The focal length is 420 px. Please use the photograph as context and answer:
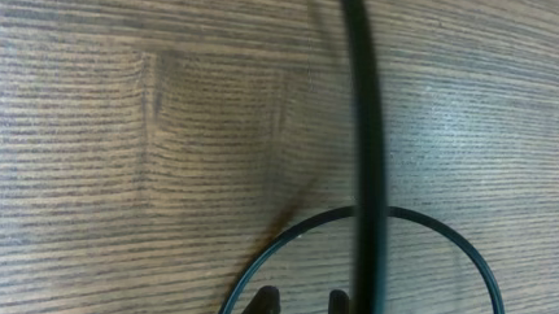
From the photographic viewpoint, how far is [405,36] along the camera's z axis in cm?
14.2

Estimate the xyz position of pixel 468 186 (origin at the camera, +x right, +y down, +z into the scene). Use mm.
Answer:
(77, 12, 167)

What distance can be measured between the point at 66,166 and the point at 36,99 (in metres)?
0.017

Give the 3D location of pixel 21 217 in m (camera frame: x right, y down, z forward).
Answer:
(-0.062, 0.015, 0.105)

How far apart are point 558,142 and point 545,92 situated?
27mm

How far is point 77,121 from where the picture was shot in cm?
10.6

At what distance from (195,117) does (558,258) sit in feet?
0.643

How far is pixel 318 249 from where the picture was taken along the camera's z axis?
0.466ft

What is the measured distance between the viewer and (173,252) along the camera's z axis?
0.400ft

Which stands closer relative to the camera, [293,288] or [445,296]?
[293,288]

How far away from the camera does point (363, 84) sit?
0.138 m

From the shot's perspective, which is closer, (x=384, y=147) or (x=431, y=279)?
(x=384, y=147)

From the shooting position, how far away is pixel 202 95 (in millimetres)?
118

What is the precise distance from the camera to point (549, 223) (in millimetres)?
194

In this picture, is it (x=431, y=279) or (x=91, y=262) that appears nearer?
(x=91, y=262)

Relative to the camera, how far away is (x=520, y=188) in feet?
0.593

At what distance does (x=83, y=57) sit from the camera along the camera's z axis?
0.343 feet

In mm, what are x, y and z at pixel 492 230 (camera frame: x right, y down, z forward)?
(93, 32, 178)

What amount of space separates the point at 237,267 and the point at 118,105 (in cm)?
5.9

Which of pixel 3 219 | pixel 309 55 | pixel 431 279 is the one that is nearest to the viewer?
pixel 3 219

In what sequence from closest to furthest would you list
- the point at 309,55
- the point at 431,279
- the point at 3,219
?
the point at 3,219, the point at 309,55, the point at 431,279

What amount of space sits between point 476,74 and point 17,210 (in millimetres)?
156

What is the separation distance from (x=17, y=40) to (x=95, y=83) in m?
0.018
